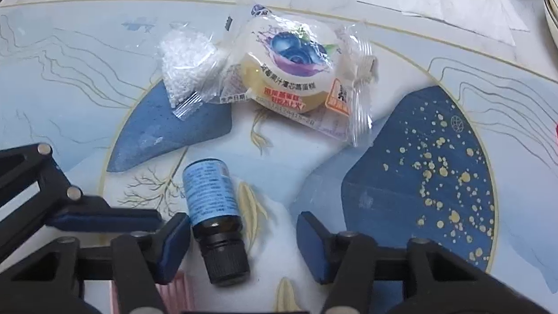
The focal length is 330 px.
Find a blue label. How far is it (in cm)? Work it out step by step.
Pixel: (207, 179)
Opposite edges: (185, 195), (232, 185)
Span in pixels = √((232 - 185)² + (195 - 185)²) = 48 px
Physical span ≈ 2.3 cm
Depth = focal length × physical span / span in pixels = 330 × 2.3 / 48 = 15.8 cm
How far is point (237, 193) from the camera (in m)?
0.182
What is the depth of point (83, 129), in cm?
21.6
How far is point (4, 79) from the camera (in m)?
0.261
